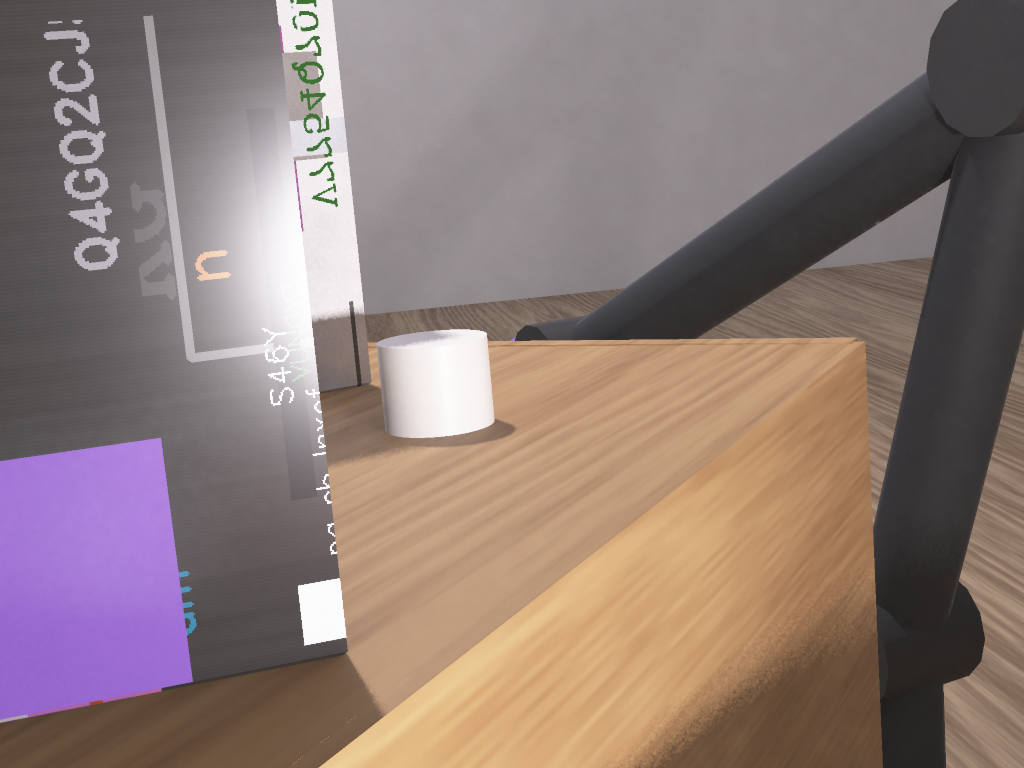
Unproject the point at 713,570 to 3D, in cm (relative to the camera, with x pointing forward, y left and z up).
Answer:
(32.7, -4.5, -4.2)

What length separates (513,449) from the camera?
35.4cm

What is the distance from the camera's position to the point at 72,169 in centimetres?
20.1

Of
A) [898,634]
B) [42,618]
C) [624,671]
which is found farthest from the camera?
[898,634]

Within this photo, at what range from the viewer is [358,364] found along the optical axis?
0.456 m

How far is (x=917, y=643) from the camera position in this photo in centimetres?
71.1

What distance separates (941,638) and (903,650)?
2.5cm

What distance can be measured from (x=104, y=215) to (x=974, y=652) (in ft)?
2.034

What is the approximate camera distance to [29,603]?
0.681ft

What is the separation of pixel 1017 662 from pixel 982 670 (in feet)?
0.093

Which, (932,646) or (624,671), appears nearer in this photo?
(624,671)

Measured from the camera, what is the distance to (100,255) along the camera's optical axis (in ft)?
0.669

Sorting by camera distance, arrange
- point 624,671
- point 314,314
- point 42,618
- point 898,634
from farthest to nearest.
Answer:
point 898,634 > point 314,314 > point 624,671 > point 42,618

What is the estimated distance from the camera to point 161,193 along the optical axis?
0.674ft

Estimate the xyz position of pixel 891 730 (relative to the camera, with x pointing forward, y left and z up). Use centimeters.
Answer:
(72.8, -18.9, -17.3)

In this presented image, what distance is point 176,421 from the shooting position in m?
0.211

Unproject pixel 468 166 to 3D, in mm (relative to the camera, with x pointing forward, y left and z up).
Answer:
(3159, 94, 470)

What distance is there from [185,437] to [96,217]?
0.034 metres

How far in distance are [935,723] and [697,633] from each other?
46.3 centimetres

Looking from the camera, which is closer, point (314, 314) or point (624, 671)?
point (624, 671)

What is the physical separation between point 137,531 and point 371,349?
0.323m

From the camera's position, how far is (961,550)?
2.288 feet

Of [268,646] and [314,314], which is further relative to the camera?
[314,314]
